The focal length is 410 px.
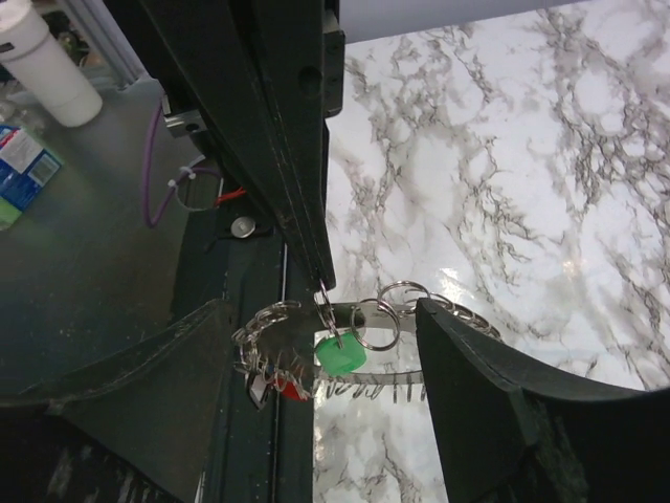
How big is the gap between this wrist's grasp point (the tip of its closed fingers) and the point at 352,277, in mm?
282

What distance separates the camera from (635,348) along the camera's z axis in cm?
34.5

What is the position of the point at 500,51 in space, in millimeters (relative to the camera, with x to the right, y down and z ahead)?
(229, -283, 571)

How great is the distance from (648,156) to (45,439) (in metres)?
0.554

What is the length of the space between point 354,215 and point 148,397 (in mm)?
402

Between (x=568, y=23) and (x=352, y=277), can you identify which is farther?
(x=568, y=23)

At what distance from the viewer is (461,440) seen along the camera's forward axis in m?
0.087

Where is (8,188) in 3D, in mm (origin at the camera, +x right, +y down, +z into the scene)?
(-446, -89, 550)

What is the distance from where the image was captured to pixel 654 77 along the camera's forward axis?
49.6cm

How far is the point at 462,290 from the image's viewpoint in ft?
1.314

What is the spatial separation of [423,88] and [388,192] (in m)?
0.184

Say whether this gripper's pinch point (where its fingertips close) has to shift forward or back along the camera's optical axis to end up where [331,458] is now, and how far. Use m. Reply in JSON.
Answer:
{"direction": "forward", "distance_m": 0.196}

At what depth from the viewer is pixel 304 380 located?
0.191 m

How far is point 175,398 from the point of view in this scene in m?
0.093

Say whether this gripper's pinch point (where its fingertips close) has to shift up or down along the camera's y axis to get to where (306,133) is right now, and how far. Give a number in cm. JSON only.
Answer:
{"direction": "up", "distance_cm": 6.0}

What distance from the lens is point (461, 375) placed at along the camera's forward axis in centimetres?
8.7

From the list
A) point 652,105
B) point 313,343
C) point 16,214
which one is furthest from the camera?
point 16,214

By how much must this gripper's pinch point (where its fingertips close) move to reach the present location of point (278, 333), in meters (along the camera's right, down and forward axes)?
(-0.020, 0.016, 0.032)

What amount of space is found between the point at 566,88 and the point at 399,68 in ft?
0.732

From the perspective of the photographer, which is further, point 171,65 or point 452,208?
point 452,208

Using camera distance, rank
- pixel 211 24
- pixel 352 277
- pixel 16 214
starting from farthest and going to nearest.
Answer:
pixel 16 214, pixel 352 277, pixel 211 24

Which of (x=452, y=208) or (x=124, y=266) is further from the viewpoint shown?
(x=124, y=266)

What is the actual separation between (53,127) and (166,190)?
0.969 ft

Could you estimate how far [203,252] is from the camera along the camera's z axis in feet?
1.578

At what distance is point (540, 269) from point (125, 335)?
436 millimetres

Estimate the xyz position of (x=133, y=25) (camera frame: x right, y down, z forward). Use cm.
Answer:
(-6.1, -6.8, 12.1)

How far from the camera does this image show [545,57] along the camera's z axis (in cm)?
54.9
